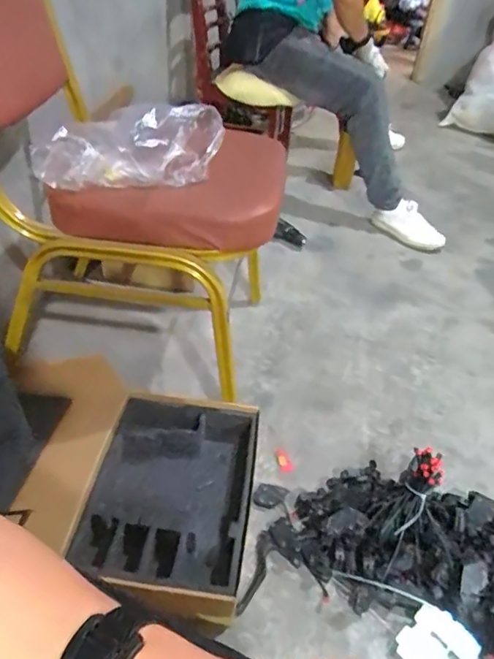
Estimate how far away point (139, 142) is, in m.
0.69
